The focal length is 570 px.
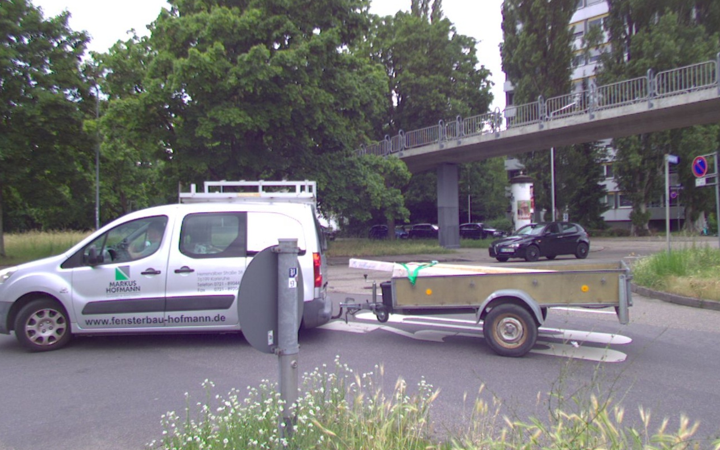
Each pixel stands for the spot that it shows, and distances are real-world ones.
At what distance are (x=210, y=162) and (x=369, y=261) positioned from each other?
51.9ft

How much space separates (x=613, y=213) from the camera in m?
56.4

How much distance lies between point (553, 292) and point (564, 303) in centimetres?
15

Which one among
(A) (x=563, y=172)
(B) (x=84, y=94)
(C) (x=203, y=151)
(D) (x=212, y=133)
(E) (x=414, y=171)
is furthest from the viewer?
(A) (x=563, y=172)

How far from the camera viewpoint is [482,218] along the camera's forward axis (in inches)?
2637

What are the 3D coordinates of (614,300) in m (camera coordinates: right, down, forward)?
(2.59, 0.75, 5.82)

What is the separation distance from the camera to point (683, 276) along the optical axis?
11.5m

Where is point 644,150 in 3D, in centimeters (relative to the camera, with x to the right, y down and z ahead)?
(2057, -523, 4120)

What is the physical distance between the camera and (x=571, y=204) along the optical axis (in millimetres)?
53358

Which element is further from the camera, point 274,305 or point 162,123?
point 162,123

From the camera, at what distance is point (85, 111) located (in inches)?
948

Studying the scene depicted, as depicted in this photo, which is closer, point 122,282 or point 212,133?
point 122,282

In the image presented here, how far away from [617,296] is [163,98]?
16867mm

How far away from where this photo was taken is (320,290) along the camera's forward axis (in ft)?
22.0

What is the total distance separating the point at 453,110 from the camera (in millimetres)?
33443

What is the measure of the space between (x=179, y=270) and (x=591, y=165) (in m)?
51.3

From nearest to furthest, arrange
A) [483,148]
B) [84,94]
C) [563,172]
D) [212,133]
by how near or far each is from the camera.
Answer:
[212,133] < [84,94] < [483,148] < [563,172]

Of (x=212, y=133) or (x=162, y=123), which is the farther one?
(x=162, y=123)

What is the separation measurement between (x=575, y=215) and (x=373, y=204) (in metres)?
33.6

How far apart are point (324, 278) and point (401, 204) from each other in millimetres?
19833

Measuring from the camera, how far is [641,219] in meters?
44.1

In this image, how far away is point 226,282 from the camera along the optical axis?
6.61 m

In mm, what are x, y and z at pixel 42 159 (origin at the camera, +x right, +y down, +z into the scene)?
(-12714, -2537, 22539)
